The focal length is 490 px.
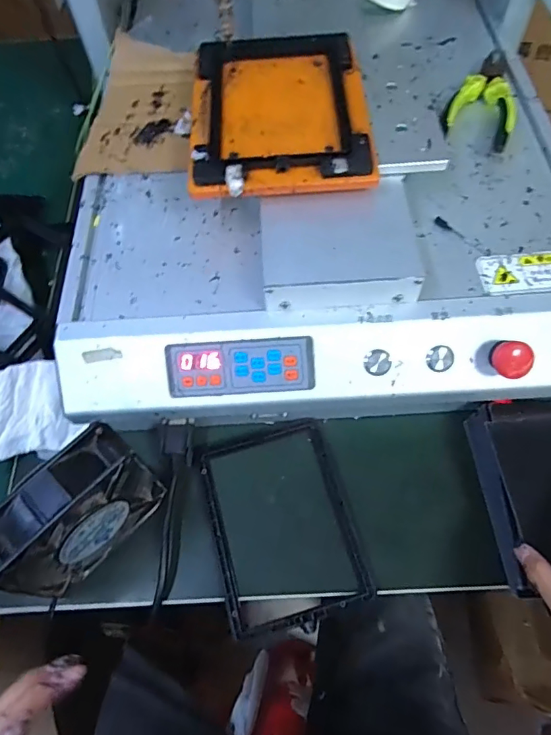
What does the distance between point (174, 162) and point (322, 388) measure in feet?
0.88

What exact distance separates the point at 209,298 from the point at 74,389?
0.432ft

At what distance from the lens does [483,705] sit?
119.9 centimetres

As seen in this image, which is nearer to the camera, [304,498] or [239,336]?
[239,336]

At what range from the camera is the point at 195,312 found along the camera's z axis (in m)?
0.39

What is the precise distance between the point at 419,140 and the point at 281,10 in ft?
0.89

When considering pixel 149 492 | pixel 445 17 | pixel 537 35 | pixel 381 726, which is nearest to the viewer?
pixel 149 492

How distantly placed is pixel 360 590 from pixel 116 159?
45.0 cm

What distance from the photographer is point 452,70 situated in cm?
52.6

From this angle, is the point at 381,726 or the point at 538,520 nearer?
the point at 538,520

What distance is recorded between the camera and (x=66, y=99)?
71.1 cm

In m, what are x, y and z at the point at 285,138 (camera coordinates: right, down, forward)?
(0.008, -0.196, 0.416)

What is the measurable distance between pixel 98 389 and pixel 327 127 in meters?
0.30

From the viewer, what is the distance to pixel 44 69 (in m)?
0.71

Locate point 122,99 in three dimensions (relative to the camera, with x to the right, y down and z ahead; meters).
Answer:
(-0.159, -0.278, 0.505)

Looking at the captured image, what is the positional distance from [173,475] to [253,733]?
15.39 inches

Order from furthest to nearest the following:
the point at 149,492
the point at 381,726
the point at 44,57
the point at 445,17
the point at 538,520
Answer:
the point at 44,57, the point at 445,17, the point at 381,726, the point at 149,492, the point at 538,520

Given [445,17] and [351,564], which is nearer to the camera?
[351,564]

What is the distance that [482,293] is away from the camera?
0.39 m

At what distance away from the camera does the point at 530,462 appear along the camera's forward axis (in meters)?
0.41

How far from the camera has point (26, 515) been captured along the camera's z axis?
322 mm

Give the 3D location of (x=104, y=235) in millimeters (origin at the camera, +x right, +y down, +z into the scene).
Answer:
(-154, -119, 436)

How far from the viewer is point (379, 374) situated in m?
0.39
